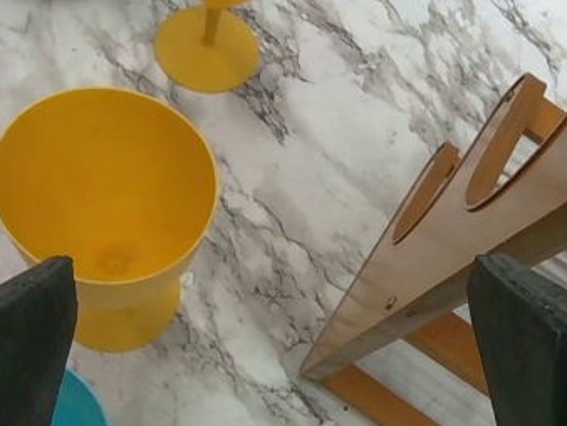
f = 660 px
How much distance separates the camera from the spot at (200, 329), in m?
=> Depth: 0.405 meters.
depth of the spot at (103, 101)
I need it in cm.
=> Its depth is about 26.7 centimeters.
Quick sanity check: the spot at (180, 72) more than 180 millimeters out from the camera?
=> yep
